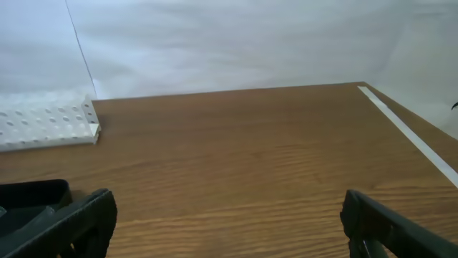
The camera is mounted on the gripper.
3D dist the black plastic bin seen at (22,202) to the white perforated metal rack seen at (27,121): 16 centimetres
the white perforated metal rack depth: 41 centimetres
